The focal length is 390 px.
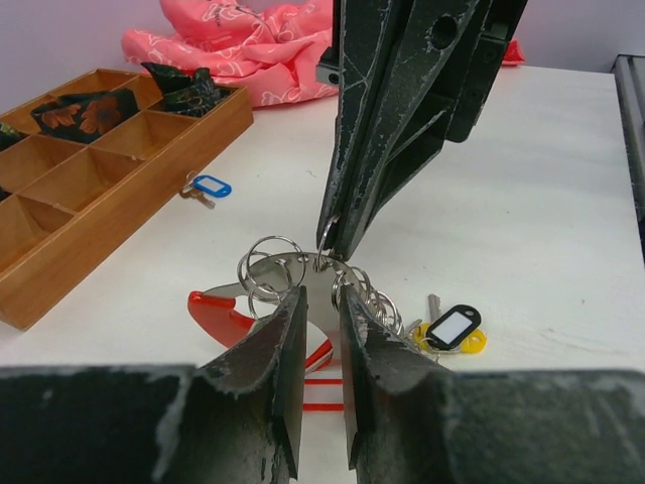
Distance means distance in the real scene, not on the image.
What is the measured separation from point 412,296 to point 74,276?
27.7cm

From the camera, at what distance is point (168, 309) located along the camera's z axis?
30.6cm

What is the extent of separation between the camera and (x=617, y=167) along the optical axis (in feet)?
1.32

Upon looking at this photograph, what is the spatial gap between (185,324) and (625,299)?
0.33 m

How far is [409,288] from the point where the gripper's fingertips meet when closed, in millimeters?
171

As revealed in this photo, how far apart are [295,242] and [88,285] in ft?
0.58

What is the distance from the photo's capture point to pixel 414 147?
0.17 m

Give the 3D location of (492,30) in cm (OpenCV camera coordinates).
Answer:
(6.1, -7.8, 14.5)

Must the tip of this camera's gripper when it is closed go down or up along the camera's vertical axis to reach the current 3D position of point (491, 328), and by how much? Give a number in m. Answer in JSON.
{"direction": "down", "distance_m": 0.042}

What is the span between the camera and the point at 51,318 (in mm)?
306

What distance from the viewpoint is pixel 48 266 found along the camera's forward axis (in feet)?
0.99

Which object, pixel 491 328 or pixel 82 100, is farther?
pixel 82 100

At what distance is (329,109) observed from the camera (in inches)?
20.88

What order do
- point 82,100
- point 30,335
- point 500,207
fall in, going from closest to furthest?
point 30,335
point 500,207
point 82,100

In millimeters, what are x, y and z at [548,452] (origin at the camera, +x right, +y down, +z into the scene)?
(17, 16, 29)

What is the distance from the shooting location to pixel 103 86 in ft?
1.84

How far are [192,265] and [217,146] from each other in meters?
0.18

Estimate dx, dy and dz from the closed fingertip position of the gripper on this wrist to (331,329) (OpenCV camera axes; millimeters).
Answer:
(3, 14, 0)

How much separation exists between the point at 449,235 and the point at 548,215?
3.85 inches

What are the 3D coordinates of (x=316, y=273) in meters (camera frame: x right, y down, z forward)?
(-0.004, 0.012, 0.146)

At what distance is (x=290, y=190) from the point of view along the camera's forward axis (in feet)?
1.33

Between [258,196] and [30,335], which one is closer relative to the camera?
[30,335]

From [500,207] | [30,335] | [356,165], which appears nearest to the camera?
[356,165]

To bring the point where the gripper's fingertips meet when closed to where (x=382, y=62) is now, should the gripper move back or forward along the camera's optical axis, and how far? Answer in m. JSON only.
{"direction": "back", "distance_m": 0.023}

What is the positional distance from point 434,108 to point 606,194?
12.25 inches

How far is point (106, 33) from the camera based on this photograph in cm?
59.1

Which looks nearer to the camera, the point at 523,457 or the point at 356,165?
the point at 523,457
